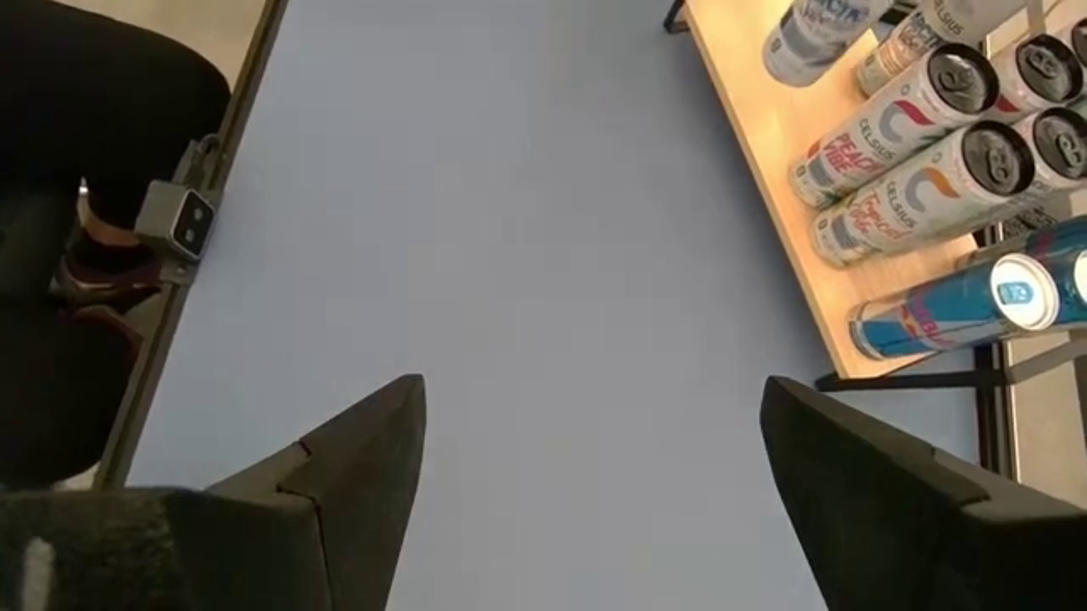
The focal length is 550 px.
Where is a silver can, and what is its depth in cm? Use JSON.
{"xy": [972, 170], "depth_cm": 34.7}
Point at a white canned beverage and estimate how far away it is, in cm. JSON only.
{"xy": [938, 99], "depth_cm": 35.6}
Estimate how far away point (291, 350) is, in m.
0.42
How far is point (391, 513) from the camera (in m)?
0.09
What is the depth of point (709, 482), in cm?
45.5
